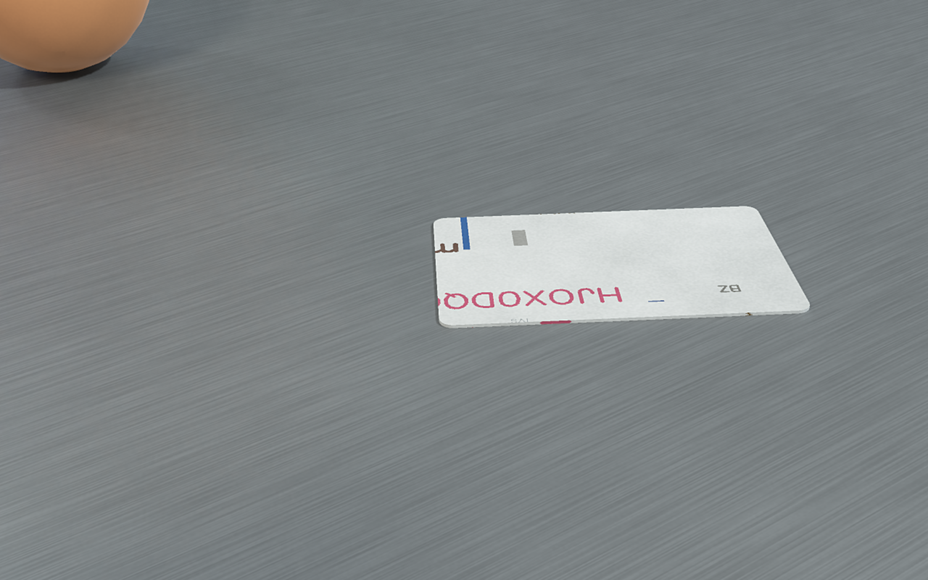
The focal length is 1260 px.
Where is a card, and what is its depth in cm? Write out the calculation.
Position in the image: (610, 267)
Endpoints: (437, 273), (784, 258)
Size in the image = √((784 − 437)² + (273 − 258)²) = 347 px
Actual size ≈ 8.6 cm
Distance = focal length × actual size / size in the image = 1260 × 8.6 / 347 = 31.2 cm
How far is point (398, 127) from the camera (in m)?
0.39
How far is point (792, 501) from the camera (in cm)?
23.2
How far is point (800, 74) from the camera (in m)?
0.42
